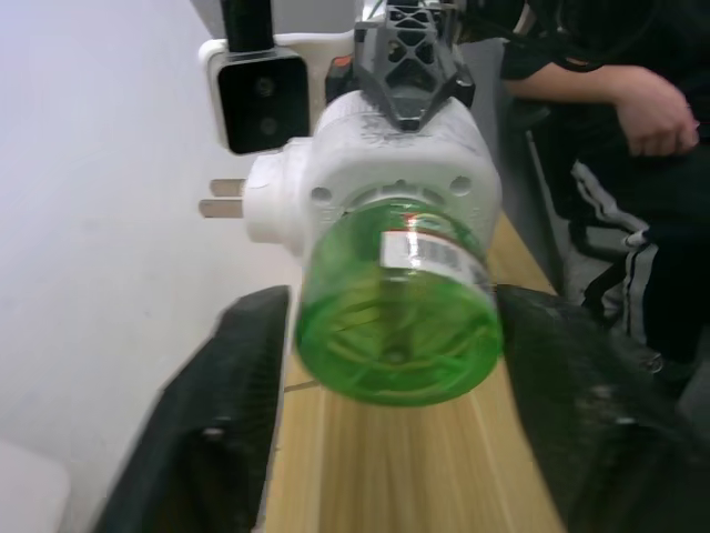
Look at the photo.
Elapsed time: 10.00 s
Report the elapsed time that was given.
10.00 s

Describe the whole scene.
In the middle, a white device with two flat plug prongs holds a translucent green container with a label, with dark gripper fingers on either side. Below it is a light wooden surface, and a pale wall fills the left side. On the right, a person in dark clothing with white stripes on the trousers is partly visible.

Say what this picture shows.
A gripper's dark fingers reach around a green, see-through container attached to a white plug-in device, above a wooden surface.

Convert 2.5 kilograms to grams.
2.5 kilograms is 2,500 grams.

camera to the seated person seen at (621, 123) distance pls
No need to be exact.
74 centimetres from the camera.

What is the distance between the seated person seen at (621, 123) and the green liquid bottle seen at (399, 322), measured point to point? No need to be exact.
They're about 83 centimetres apart.

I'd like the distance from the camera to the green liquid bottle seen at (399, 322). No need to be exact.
About 9 centimetres from the camera.

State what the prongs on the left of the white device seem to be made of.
They seem to be made of metal.

